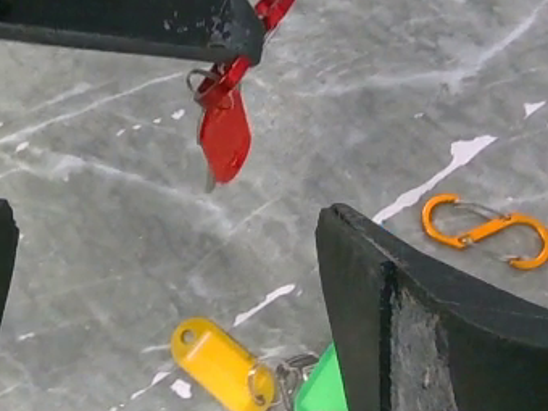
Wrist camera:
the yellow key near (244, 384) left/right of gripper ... right
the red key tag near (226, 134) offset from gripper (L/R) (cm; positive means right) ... +1.5
